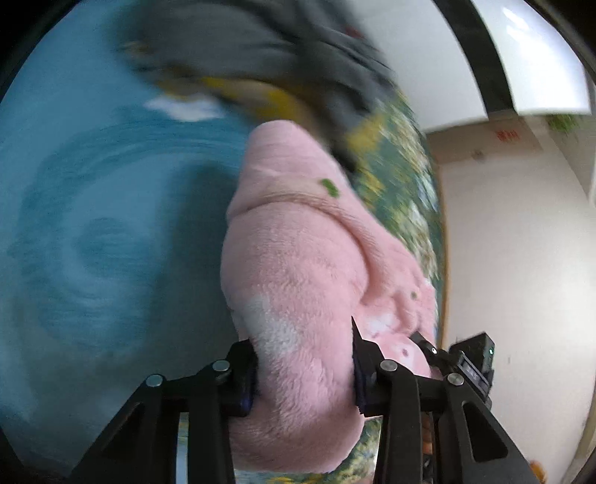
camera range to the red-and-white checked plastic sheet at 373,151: Red-and-white checked plastic sheet not found
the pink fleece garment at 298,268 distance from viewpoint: 0.097 m
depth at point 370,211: 0.392 m
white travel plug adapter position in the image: No white travel plug adapter in view
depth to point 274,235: 0.102 m
